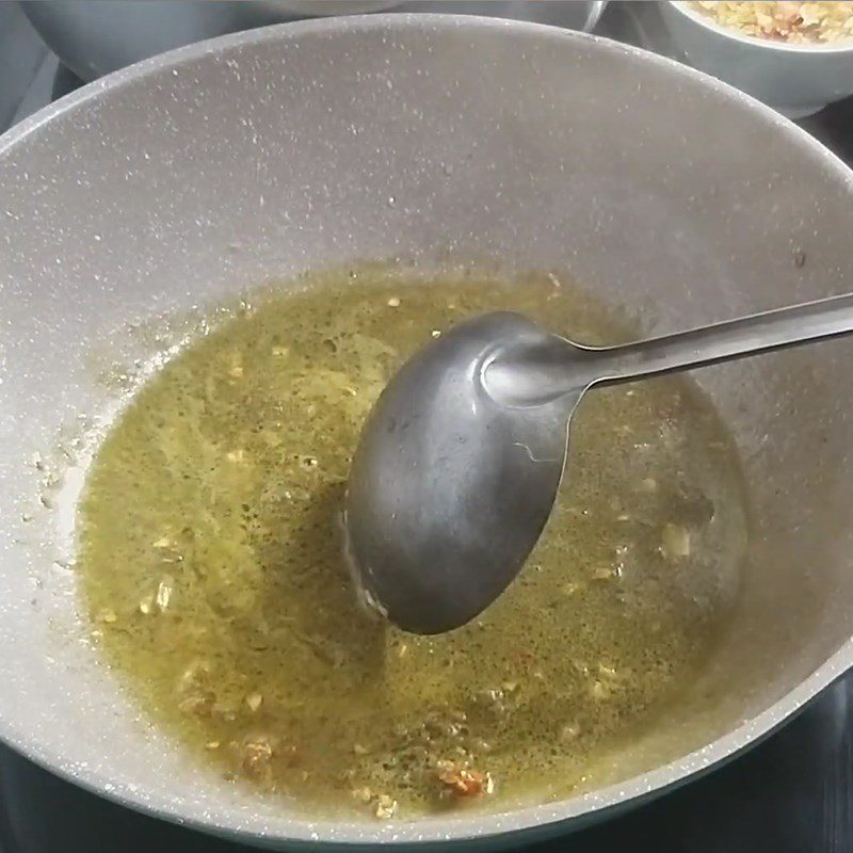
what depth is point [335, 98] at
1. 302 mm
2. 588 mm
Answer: 2.
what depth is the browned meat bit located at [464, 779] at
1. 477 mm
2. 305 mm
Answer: 1.
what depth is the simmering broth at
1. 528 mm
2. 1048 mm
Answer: 1.
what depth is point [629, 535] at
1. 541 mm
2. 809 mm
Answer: 1.
